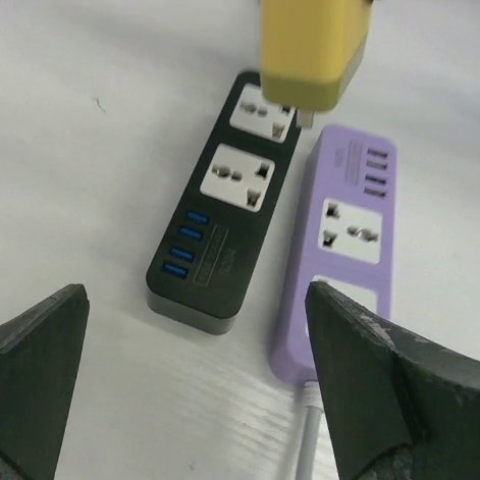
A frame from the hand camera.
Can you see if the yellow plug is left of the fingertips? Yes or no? No.
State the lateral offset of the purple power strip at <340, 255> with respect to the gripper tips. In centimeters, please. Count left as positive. -7.5
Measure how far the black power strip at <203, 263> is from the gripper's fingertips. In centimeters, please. 6.8
